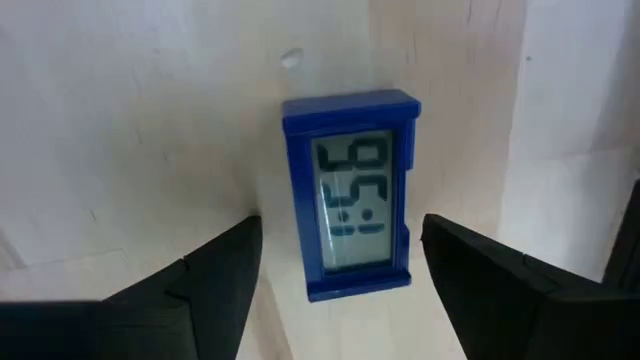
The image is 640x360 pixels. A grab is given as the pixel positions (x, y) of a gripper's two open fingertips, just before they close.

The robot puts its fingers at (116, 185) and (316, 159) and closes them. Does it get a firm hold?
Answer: No

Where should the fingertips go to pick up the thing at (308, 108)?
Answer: [[258, 214], [434, 186]]

